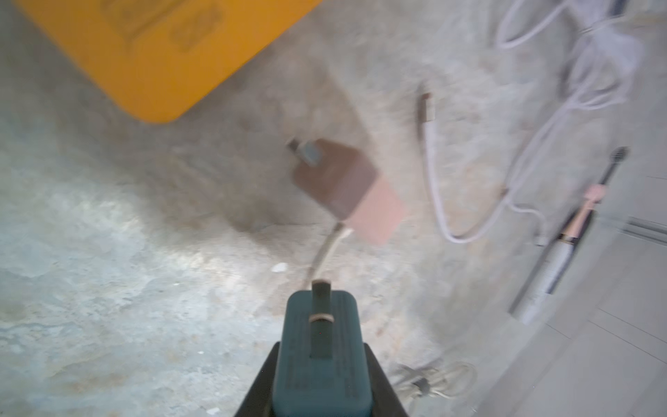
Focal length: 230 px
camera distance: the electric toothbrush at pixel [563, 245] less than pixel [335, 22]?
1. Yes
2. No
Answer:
2. No
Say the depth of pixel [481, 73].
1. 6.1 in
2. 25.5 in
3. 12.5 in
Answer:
1. 6.1 in
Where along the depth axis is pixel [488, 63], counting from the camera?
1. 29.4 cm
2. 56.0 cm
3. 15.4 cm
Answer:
3. 15.4 cm
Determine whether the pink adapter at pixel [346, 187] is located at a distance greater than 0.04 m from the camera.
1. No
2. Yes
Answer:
2. Yes
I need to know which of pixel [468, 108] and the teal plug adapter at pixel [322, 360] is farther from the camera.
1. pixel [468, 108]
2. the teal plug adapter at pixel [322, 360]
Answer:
1. pixel [468, 108]
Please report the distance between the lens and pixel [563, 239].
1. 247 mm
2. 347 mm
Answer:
2. 347 mm
